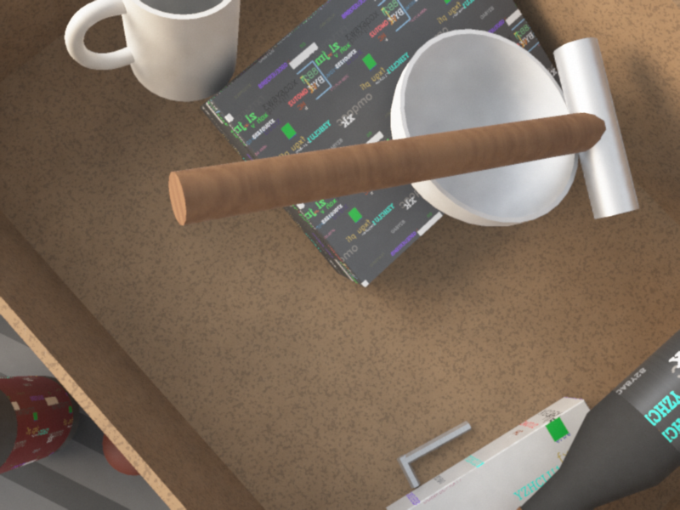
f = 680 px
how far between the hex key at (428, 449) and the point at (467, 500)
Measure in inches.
2 inches.
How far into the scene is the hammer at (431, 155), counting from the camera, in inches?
14 inches.
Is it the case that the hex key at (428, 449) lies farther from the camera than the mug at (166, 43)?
Yes.
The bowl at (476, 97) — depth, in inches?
19 inches.
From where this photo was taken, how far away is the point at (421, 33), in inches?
18 inches.
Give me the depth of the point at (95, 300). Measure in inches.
20 inches.
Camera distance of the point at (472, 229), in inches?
21 inches.
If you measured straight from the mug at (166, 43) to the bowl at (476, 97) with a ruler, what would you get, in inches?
8 inches.
